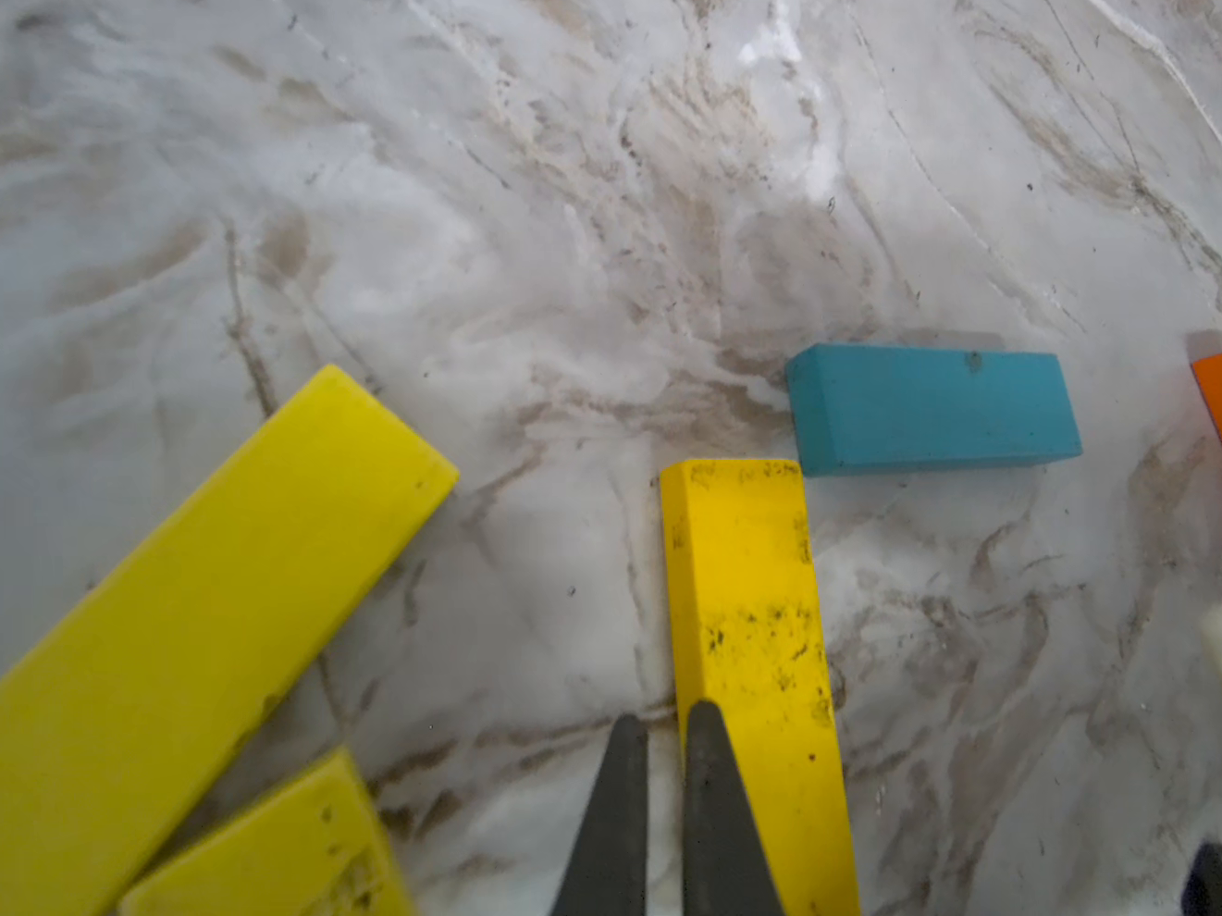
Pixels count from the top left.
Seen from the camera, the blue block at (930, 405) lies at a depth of six inches.
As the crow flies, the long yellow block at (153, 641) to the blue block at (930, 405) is six inches.
